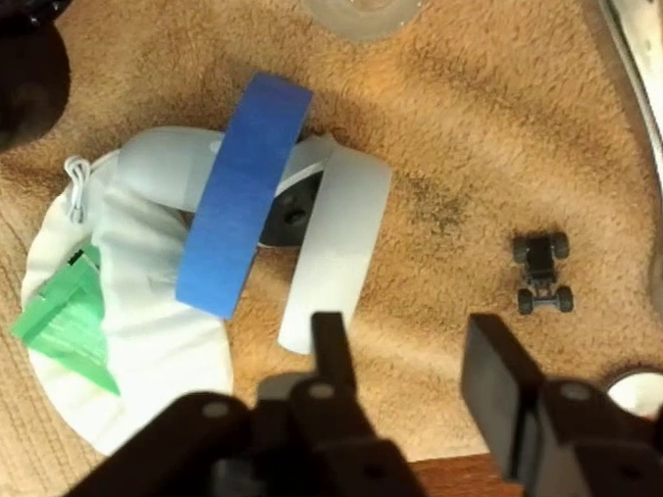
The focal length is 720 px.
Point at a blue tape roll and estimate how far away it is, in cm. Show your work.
Pixel: (263, 128)
Endpoints: (198, 308), (281, 79)
Span in pixels = √((281 - 198)² + (308 - 79)²) = 244 px
True span ≈ 10.6 cm
Depth = focal length · true span / span in pixels = 720 · 10.6 / 244 = 31.3 cm
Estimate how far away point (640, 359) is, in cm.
36.8
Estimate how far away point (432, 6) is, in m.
0.329
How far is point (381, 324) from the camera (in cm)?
38.8
